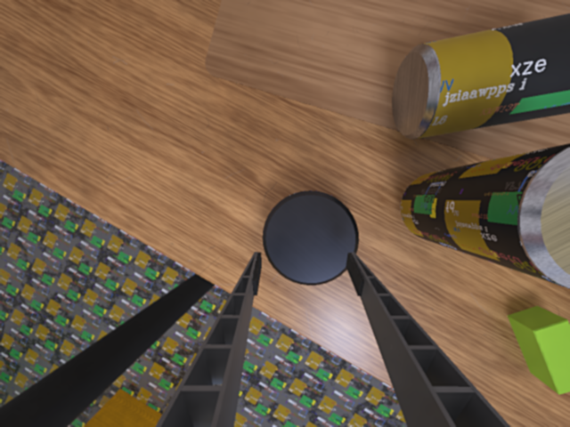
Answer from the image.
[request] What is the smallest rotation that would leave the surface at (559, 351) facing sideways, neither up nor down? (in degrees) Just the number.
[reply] 90
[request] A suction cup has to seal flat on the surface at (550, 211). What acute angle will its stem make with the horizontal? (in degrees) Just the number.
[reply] 90
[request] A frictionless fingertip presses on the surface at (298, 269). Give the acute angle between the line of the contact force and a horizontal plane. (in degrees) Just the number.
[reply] 90
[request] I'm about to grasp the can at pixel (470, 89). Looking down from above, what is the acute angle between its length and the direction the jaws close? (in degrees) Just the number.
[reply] 9
